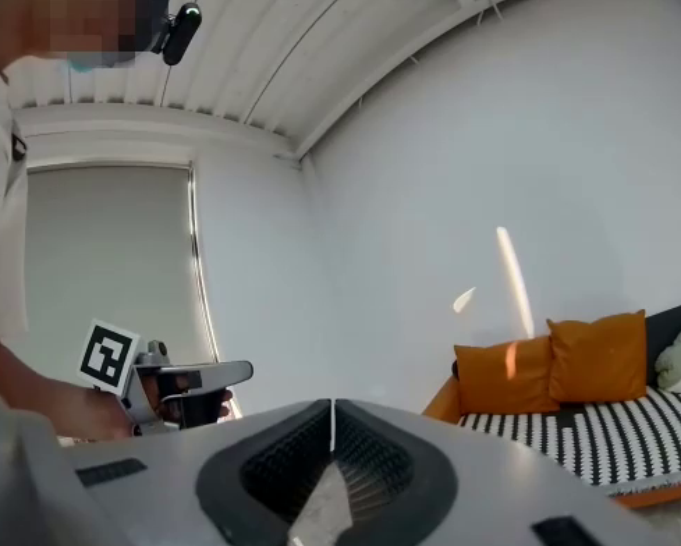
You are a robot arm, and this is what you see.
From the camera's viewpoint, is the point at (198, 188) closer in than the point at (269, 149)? Yes
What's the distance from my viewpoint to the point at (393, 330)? Approximately 1.42 m
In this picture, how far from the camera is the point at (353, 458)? Approximately 0.08 m
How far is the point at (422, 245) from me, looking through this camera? Approximately 1.29 m
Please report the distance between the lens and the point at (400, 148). Approximately 1.36 m
